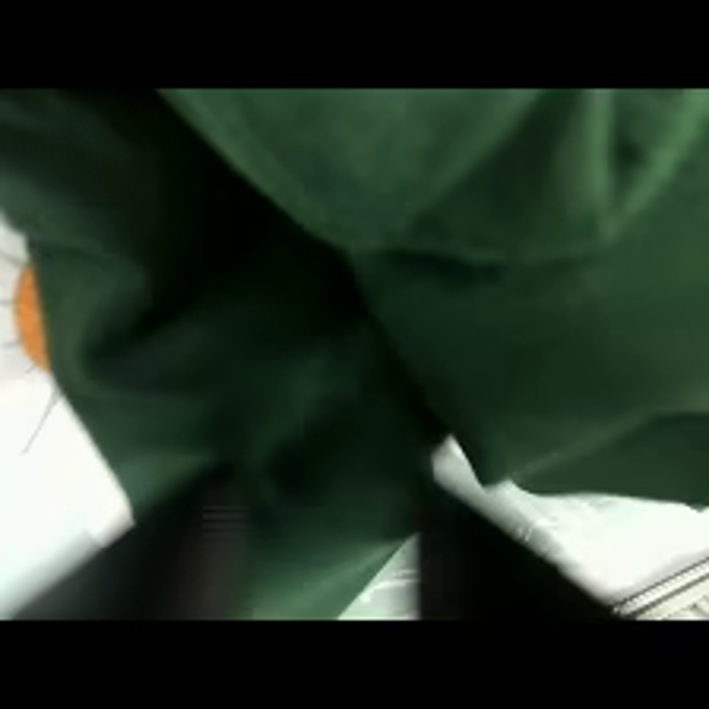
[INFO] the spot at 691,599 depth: 390 millimeters.
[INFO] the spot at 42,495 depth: 165 millimeters.
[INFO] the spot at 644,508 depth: 319 millimeters.
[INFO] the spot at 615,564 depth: 332 millimeters.
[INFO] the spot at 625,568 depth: 339 millimeters.
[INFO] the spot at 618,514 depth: 310 millimeters.
